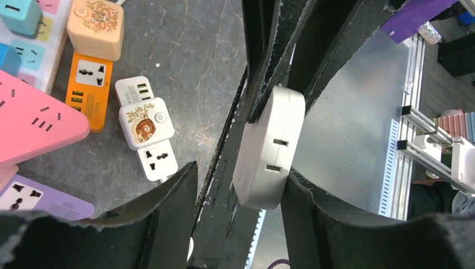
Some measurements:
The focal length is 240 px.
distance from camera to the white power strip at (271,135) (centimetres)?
11.1 cm
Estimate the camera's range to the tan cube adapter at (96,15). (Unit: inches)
11.6 in
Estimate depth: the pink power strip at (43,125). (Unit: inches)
9.4 in
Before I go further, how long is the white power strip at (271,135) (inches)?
2.3 in
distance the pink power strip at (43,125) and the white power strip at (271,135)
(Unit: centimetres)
24.5 cm
